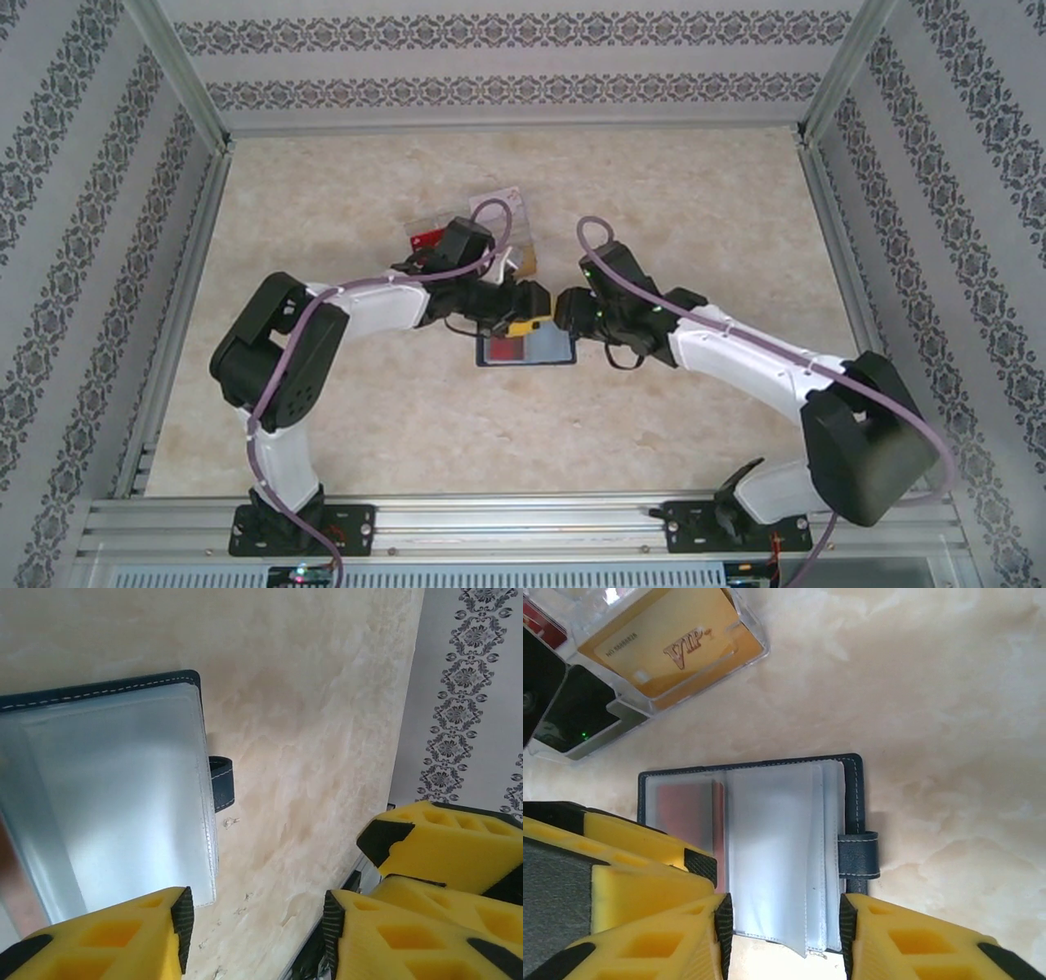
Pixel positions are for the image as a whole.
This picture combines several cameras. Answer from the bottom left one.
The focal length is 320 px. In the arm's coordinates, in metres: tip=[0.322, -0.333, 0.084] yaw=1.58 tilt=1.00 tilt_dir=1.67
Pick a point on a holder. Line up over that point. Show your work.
Holder: pixel (107, 792)
Spot straight below the gripper: (138, 848)
Error right in the image ≈ -0.008 m
Error up in the image ≈ 0.025 m
Image right, in the arm's axes = (cos(yaw), sin(yaw)) = (cos(1.58), sin(1.58)) = (-0.009, 1.000)
Image up, in the arm's axes = (-sin(yaw), cos(yaw)) = (-1.000, -0.009)
Move = error right × image right + error up × image up = -0.008 × (-0.009, 1.000) + 0.025 × (-1.000, -0.009) = (-0.025, -0.008) m
New position = tip + move = (0.322, -0.333) + (-0.025, -0.008) = (0.297, -0.341) m
Distance to move = √((-0.025)² + (-0.008)²) = 0.026 m
Lined up already (within 0.02 m)? 0.026 ≥ 0.02, so no
